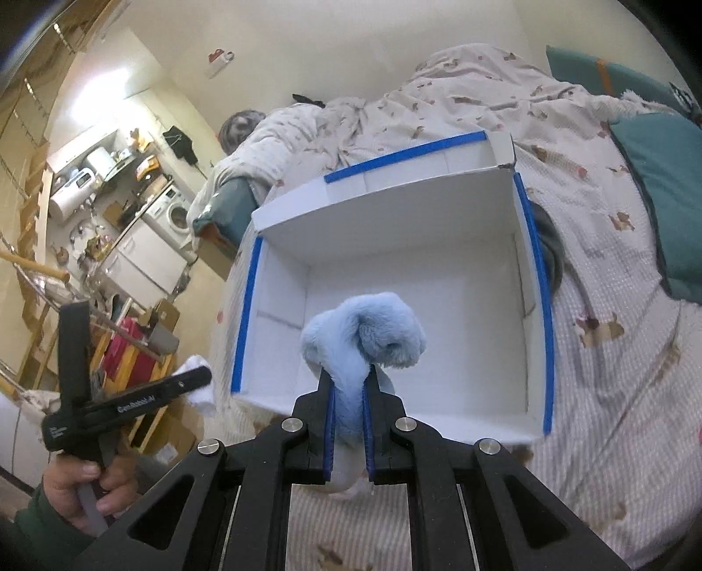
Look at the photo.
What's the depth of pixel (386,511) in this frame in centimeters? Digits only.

23

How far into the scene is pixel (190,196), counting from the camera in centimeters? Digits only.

263

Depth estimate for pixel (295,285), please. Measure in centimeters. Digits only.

42

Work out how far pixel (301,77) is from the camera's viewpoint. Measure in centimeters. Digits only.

115

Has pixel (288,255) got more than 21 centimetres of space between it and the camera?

yes

